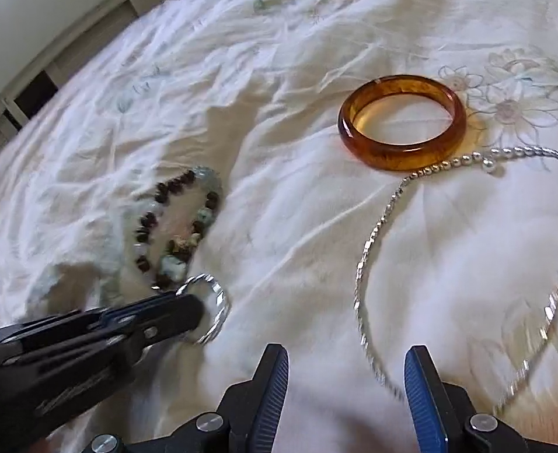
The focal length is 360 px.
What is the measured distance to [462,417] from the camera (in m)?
0.072

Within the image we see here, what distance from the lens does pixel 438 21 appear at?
0.253 metres

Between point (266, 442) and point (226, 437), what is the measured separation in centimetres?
1.1

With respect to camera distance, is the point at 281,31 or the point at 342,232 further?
the point at 281,31

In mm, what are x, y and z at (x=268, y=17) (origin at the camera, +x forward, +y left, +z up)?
(367, 22, 241)

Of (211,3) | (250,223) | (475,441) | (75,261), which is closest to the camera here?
(475,441)

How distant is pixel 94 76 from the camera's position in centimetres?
55.1

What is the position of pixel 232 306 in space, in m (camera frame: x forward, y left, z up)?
(0.173, 0.023, -0.039)

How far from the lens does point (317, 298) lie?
0.157 meters

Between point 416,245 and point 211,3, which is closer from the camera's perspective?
point 416,245

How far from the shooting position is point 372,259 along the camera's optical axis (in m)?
0.158

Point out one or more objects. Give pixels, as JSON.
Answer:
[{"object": "necklace", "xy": [466, 285]}]

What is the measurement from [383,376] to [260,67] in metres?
0.225

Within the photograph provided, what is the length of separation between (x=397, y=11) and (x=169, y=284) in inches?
10.79

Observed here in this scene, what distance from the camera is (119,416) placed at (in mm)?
162

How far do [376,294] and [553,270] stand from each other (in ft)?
0.251

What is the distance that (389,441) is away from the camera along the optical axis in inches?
4.32

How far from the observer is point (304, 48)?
249 mm
